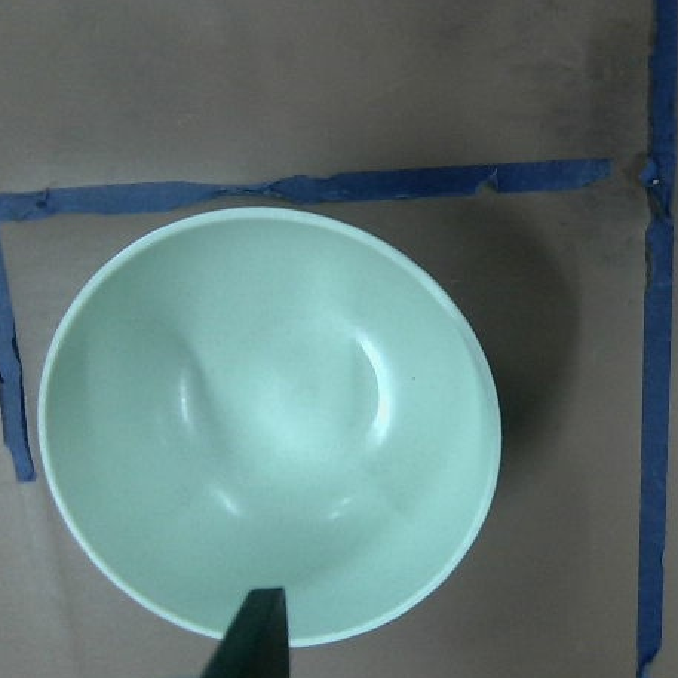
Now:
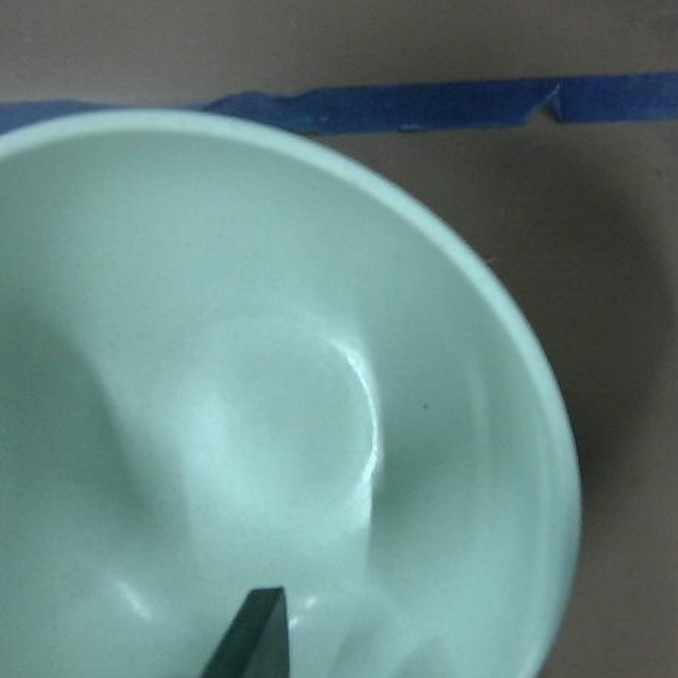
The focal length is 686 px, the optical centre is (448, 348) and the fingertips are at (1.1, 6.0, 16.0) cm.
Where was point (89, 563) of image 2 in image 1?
[195, 482]
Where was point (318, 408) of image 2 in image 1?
[342, 380]
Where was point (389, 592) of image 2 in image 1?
[389, 501]
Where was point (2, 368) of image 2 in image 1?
[141, 355]
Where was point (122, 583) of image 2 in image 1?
[216, 496]
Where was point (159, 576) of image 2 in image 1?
[239, 492]
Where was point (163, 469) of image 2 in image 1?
[240, 422]
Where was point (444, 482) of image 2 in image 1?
[425, 427]
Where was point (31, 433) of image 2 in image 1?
[156, 398]
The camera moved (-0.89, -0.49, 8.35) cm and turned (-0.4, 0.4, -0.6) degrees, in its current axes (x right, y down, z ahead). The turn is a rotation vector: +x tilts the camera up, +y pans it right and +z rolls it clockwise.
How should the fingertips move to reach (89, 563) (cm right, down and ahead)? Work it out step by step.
Same point in image 1: (195, 482)
Lens distortion: small
Without the rotation = (195, 482) rotated by (0.4, -0.4, 0.6) degrees = (189, 475)
Parallax in x = 189 − 89 = 100 px
Pixels from centre = 189 − 448 = -259 px
Depth = (focal length × move right − pixels from centre × move ahead) ÷ parallax = (686 × (-0.89) − (-259) × 8.35) ÷ 100 = (-610.54 − (-2162.65)) ÷ 100 = 1552.11 ÷ 100 = 15.5 cm
Right of the camera = (x − centre x) × depth ÷ focal length = (89 − 448) × 15.5 ÷ 686 = -8.1 cm
Down from the camera = (y − centre y) × depth ÷ focal length = (563 − 348) × 15.5 ÷ 686 = 4.9 cm
Offset = (right, down, depth) − fingertips = (-8.1, 4.9, 15.5) − (1.1, 6.0, 16.0) = (-9.2, -1.1, -0.5) cm
Between the fingers? no
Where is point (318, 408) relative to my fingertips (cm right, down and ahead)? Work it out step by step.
Same point in image 1: (342, 380)
Lens distortion: small
Without the rotation = (342, 380) rotated by (0.4, -0.4, 0.6) degrees = (337, 374)
Parallax in y = 374 − 408 = -34 px
Pixels from centre = 374 − 348 = 26 px
Depth = (focal length × move down − pixels from centre × move ahead) ÷ parallax = (686 × (-0.49) − 26 × 8.35) ÷ (-34) = (-336.14 − 217.1) ÷ (-34) = -553.24 ÷ (-34) = 16.3 cm
Right of the camera = (x − centre x) × depth ÷ focal length = (318 − 448) × 16.3 ÷ 686 = -3.1 cm
Down from the camera = (y − centre y) × depth ÷ focal length = (408 − 348) × 16.3 ÷ 686 = 1.4 cm
Offset = (right, down, depth) − fingertips = (-3.1, 1.4, 16.3) − (1.1, 6.0, 16.0) = (-4.2, -4.6, 0.3) cm
Between the fingers? no
